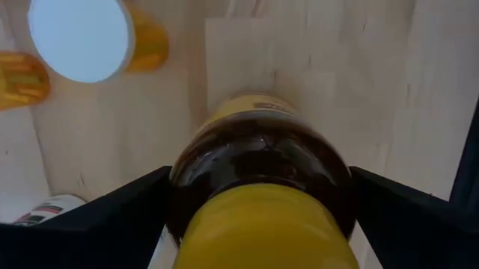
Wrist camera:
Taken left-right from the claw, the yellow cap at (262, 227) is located 0.5 centimeters left.
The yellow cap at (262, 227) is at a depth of 5.5 centimeters.
